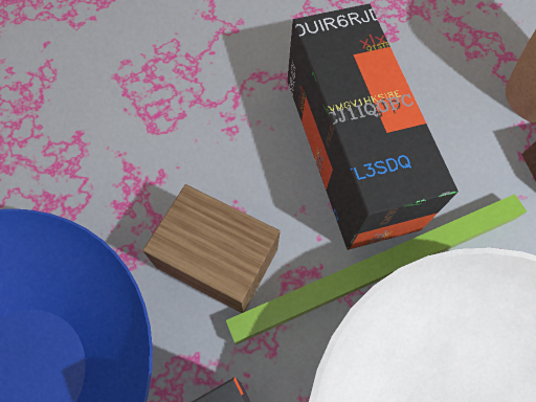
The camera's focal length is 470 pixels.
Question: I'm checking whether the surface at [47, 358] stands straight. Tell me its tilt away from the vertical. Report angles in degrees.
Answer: 90

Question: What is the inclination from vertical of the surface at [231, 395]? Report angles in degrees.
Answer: 90

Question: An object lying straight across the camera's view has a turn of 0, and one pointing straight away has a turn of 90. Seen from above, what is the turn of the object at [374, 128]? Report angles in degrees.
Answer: 74

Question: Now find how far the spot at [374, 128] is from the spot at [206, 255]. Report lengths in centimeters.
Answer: 11.7

